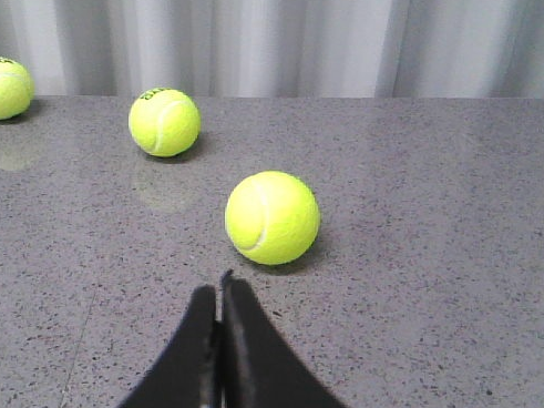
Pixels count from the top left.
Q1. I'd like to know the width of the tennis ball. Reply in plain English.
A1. About 6.7 centimetres.

